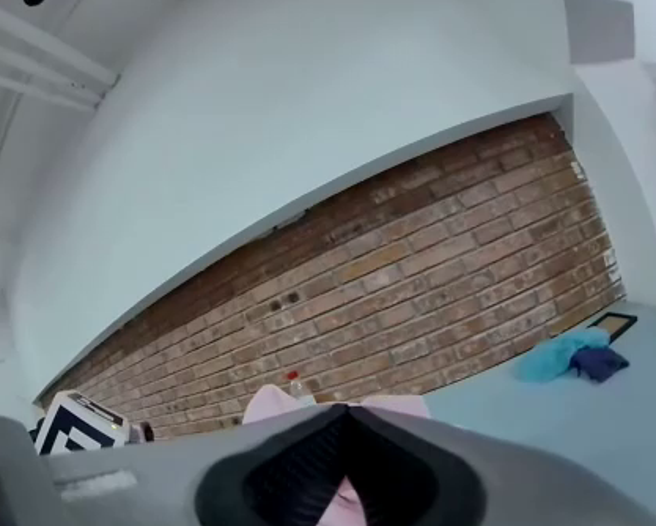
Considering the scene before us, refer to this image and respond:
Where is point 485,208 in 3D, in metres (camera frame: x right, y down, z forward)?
(0.460, -0.169, 0.617)

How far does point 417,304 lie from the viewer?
2.161 feet

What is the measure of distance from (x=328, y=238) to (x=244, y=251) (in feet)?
0.990

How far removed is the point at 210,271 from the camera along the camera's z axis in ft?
2.783

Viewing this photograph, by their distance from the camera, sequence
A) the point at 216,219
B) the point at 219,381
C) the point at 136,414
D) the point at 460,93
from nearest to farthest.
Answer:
the point at 460,93, the point at 216,219, the point at 219,381, the point at 136,414

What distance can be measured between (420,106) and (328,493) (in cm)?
73.8

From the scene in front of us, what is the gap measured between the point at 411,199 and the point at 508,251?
13.02 inches

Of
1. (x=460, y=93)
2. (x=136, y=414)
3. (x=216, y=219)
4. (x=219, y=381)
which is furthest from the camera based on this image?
(x=136, y=414)

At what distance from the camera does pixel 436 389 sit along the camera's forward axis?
0.623 meters

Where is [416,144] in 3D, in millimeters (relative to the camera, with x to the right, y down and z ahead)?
(221, -309, 561)

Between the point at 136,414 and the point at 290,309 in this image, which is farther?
the point at 136,414

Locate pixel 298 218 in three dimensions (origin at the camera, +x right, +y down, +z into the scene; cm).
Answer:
(-9.7, -14.6, 76.5)

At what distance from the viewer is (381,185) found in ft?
2.300

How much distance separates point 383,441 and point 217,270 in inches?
34.70

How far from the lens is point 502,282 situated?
0.594m

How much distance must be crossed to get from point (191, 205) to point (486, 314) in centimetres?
98.0

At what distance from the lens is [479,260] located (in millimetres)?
617

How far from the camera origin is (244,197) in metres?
0.665

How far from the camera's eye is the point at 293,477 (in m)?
0.060

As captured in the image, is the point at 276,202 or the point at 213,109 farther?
the point at 213,109

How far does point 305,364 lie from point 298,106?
2.618ft

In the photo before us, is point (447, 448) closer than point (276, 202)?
Yes

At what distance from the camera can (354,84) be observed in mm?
595
